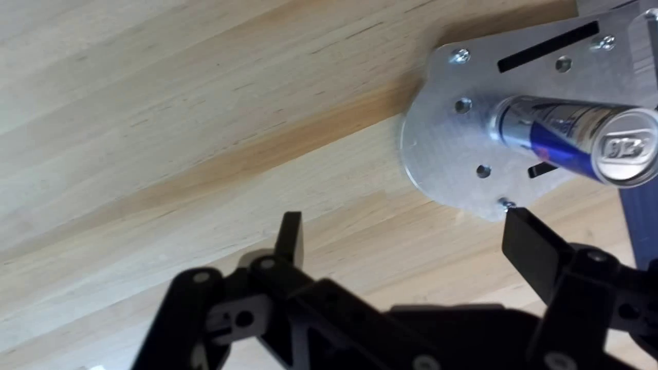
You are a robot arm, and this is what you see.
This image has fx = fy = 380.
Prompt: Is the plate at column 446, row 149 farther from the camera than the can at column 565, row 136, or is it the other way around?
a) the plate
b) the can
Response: a

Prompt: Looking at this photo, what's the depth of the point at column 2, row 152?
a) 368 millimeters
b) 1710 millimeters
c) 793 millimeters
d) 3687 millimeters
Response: a

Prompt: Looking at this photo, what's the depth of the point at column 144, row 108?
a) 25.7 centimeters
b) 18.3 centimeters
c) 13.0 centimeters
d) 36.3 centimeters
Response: d

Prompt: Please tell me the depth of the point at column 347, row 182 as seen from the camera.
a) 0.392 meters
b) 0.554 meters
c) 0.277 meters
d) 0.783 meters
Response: a

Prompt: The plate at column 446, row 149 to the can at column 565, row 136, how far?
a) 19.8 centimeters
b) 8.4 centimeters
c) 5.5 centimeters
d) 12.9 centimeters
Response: d

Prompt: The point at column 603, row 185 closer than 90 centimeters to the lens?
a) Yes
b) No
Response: a

